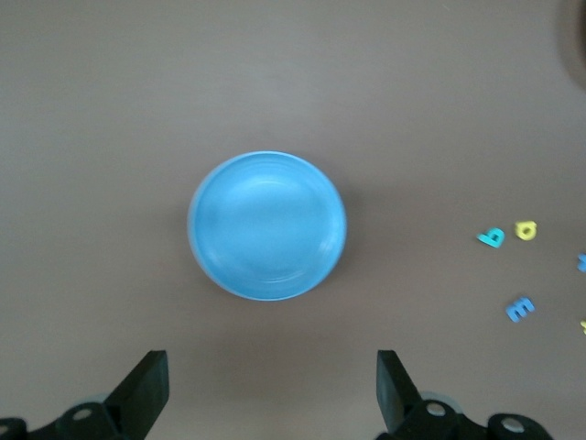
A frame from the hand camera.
Prompt: Grasp planning: width of the blue plate at 267,215?
Response: 19.9 centimeters.

